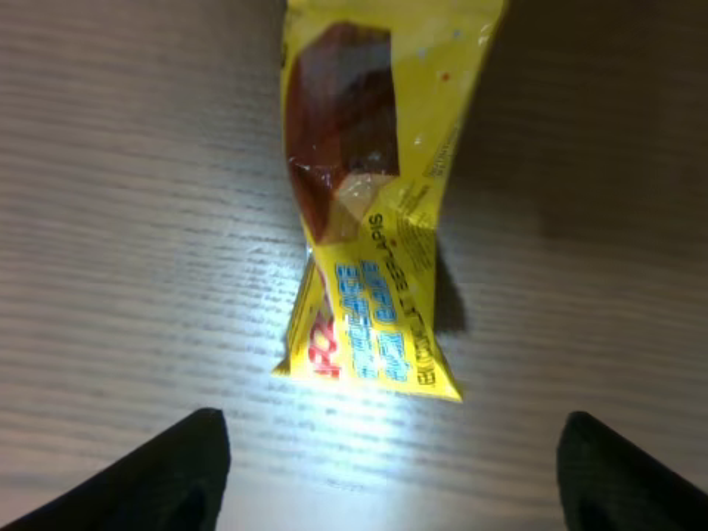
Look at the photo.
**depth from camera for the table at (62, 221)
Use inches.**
The table at (62, 221) lies at roughly 5.7 in from the camera.

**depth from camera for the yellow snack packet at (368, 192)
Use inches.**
The yellow snack packet at (368, 192) lies at roughly 4.5 in from the camera.

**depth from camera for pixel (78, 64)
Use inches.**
Pixel (78, 64) lies at roughly 5.1 in from the camera.

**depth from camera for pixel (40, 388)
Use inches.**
Pixel (40, 388) lies at roughly 6.5 in from the camera.

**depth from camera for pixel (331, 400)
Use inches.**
Pixel (331, 400) lies at roughly 6.3 in from the camera.

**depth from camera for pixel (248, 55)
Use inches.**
Pixel (248, 55) lies at roughly 4.9 in from the camera.

